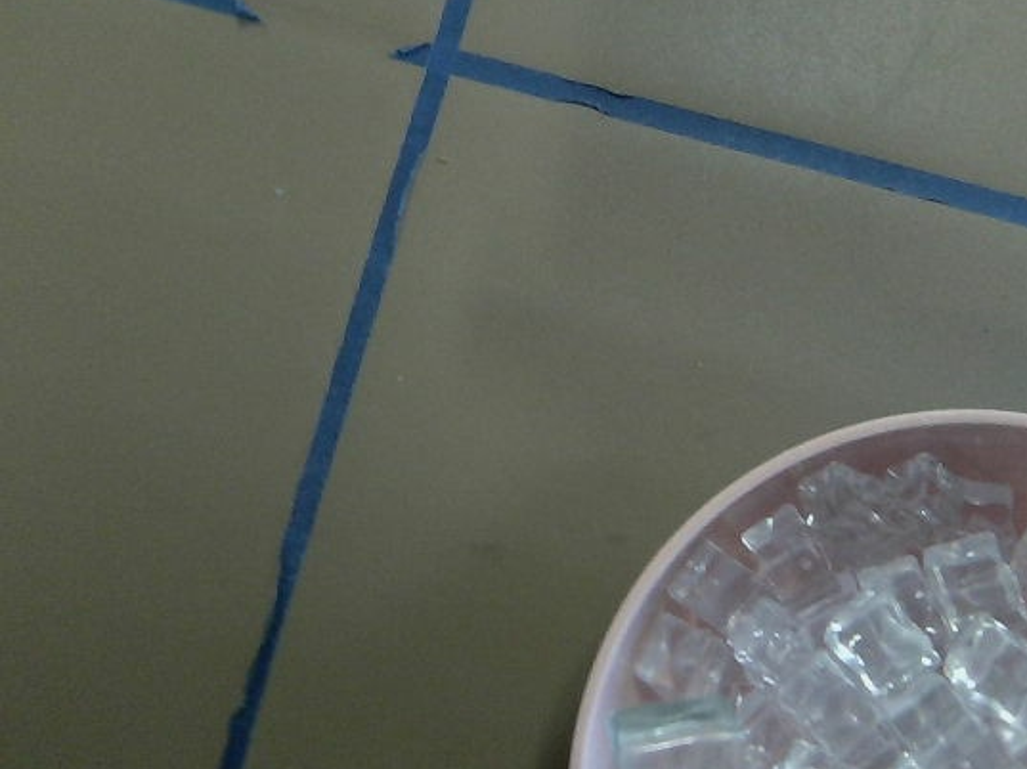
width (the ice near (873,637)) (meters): 0.03
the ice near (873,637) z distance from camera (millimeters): 261
